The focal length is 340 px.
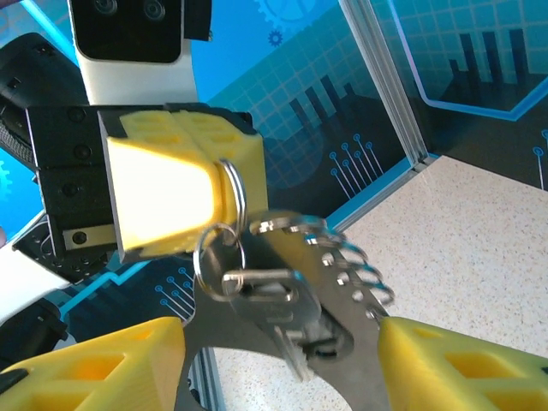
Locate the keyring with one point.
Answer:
[289,306]

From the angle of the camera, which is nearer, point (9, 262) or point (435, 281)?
point (9, 262)

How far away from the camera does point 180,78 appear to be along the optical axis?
15.4cm

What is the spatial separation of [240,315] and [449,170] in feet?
2.545

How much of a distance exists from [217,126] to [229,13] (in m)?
0.618

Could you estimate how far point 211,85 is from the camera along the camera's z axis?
0.675m

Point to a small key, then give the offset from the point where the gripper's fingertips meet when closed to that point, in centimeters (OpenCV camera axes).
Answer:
(272, 295), offset (-0.2, -1.2, -0.5)

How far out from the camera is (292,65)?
70.8cm

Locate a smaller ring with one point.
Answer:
(218, 259)

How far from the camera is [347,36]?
71.6 centimetres

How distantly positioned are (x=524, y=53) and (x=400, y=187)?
0.392 meters

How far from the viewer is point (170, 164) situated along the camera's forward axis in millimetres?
90

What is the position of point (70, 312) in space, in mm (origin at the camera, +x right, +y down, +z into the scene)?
(-476, 240, 772)

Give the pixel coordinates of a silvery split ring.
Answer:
[233, 193]

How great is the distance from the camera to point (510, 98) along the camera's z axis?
0.529m

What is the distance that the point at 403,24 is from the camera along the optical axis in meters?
0.631

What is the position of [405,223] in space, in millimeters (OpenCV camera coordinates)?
(276, 32, 708)

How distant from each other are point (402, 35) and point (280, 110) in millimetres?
283

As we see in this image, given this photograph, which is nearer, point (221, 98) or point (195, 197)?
point (195, 197)

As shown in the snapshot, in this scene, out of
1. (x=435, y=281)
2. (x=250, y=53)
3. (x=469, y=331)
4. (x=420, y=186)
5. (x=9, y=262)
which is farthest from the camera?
(x=420, y=186)

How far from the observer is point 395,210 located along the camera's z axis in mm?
756
